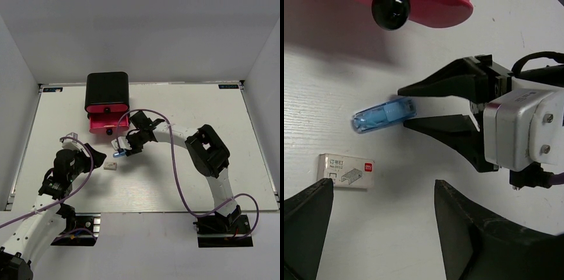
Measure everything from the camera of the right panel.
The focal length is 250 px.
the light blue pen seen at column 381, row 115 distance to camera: 0.27 meters
